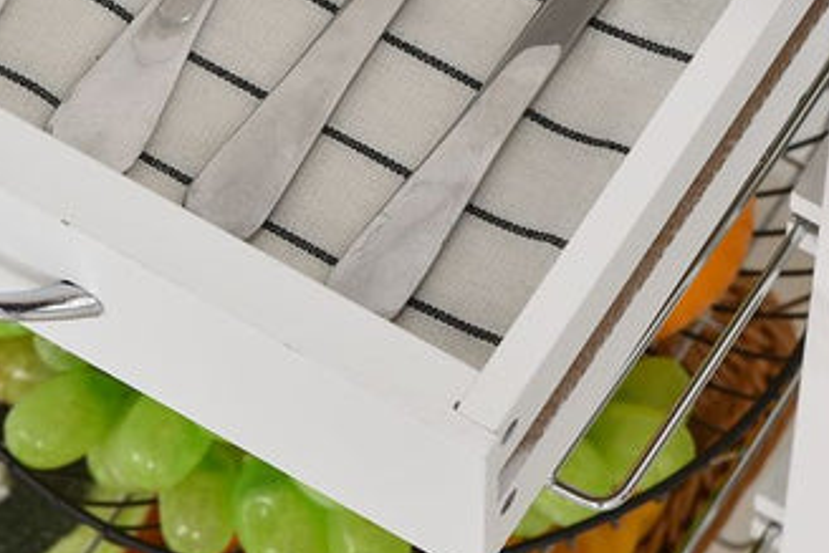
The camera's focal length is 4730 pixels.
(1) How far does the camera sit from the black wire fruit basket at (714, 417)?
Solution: 1.46 metres from the camera.
